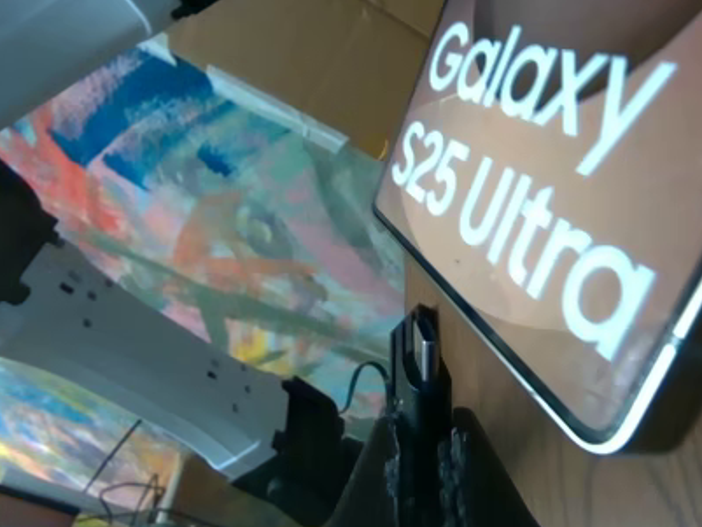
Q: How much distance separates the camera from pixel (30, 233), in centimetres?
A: About 33.5 centimetres
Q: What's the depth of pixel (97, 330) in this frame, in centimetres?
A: About 34.8 centimetres
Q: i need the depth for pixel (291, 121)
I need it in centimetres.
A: About 87.3 centimetres
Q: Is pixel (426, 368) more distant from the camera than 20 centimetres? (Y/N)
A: N
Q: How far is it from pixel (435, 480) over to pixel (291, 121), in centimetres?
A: About 84.2 centimetres
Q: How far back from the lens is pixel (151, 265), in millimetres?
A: About 1113 millimetres
